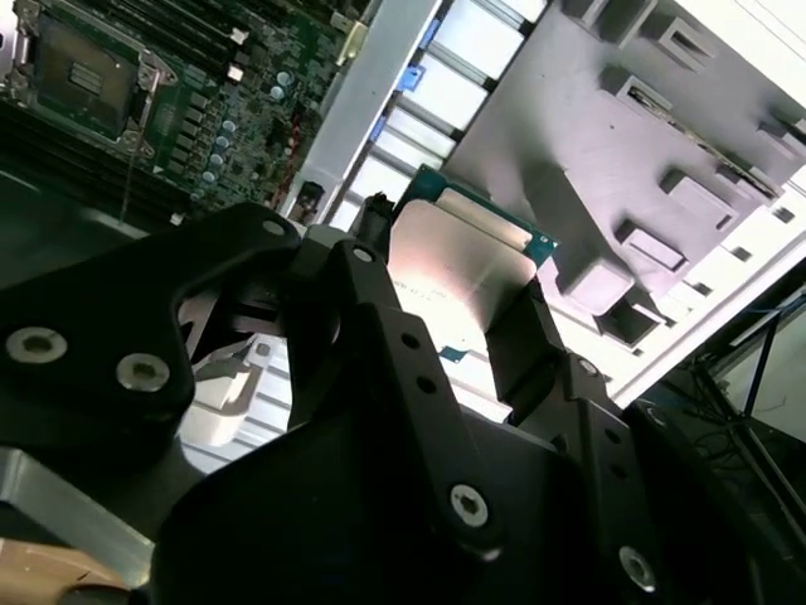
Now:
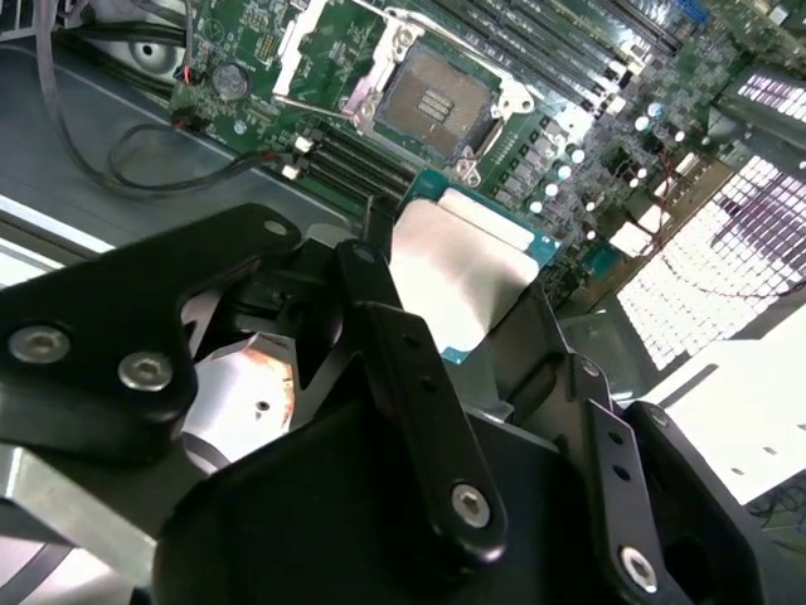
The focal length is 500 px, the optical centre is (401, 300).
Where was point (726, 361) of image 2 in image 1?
hidden
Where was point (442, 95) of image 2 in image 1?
[89, 67]
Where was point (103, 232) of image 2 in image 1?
out of view
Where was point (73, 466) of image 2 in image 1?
on the gripper
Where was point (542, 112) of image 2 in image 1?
[189, 84]
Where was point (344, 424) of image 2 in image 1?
on the gripper
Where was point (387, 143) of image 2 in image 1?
[54, 115]
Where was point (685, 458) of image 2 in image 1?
on the gripper
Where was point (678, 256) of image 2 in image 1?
hidden
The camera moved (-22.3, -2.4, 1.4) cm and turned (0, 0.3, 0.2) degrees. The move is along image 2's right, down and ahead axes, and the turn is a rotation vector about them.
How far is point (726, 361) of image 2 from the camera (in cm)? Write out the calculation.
Match in image 1: hidden, so can't triangulate
Depth ≈ 23.3 cm
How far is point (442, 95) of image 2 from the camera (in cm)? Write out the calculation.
Match in image 1: (89, 67)
Lens distortion: small
Corrected for the turn = (89, 67) rotated by (0, -0.3, -0.2) degrees = (85, 67)
Disparity in x = 85 - 442 = -357 px
Pixels from centre = 85 - 401 = -316 px
Depth = (focal length × move right - pixels from centre × move ahead) / disparity = (500 × (-22.3) - (-316) × 1.4) / (-357) = (-11150 - (-442.4)) / (-357) = -10707.6 / (-357) = 30.0 cm
